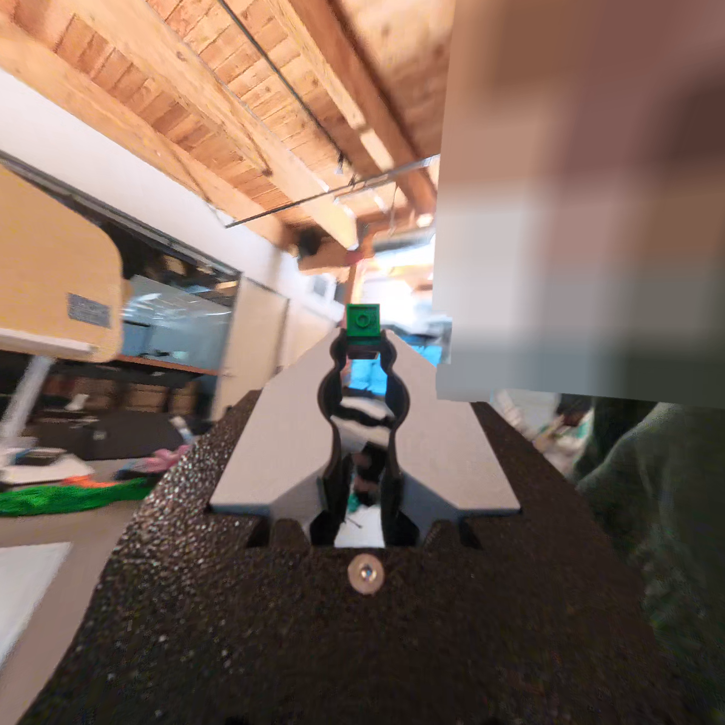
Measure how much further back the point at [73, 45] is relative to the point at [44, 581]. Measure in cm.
240.2 cm
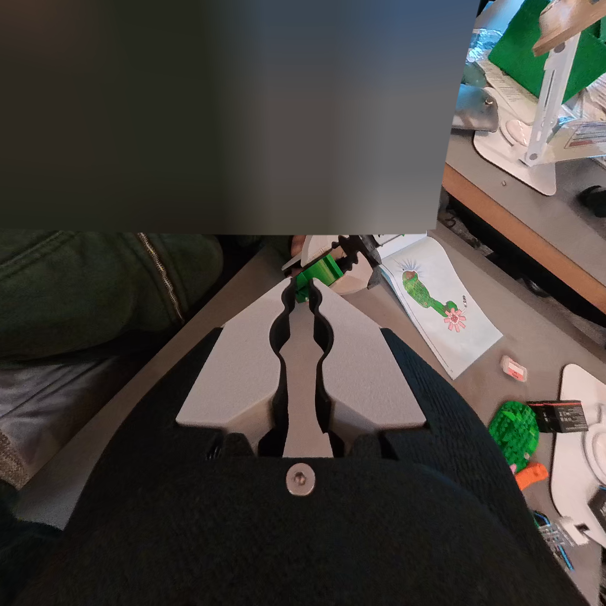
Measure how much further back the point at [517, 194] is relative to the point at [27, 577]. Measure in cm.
24.1 cm
